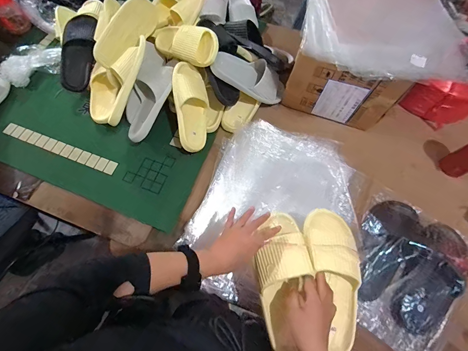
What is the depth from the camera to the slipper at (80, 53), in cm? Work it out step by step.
Edge pixels: (81, 14), (75, 92)
Physical span across the line of sight ≈ 26.3 cm
Span in the image = √((81 - 75)² + (92 - 14)²) = 78 px
Focal length ≈ 260 px
Distance from the camera = focal length · physical span / span in the image = 260 · 26.3 / 78 = 87.7 cm
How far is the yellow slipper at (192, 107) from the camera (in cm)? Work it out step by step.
Edge pixels: (183, 61), (196, 152)
Physical span across the line of sight ≈ 26.4 cm
Span in the image = √((196 - 183)² + (152 - 61)²) = 92 px
Distance from the camera = focal length · physical span / span in the image = 260 · 26.4 / 92 = 74.6 cm
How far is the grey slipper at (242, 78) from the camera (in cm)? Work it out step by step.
Edge pixels: (217, 55), (282, 93)
Physical span across the line of sight ≈ 22.8 cm
Span in the image = √((282 - 217)² + (93 - 55)²) = 75 px
Distance from the camera = focal length · physical span / span in the image = 260 · 22.8 / 75 = 79.0 cm
